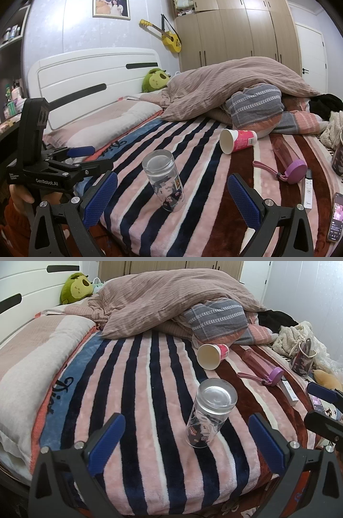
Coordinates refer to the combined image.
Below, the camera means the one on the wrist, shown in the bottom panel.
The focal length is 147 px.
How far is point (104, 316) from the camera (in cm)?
60.6
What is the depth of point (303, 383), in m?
0.492
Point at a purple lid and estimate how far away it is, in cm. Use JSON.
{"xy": [273, 376], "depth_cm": 42.1}
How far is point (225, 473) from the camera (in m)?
0.219
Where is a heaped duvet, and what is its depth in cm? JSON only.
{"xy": [163, 300], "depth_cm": 57.7}
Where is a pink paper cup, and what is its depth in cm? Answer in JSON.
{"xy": [212, 355], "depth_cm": 44.1}
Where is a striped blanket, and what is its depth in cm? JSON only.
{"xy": [140, 400], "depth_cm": 31.8}
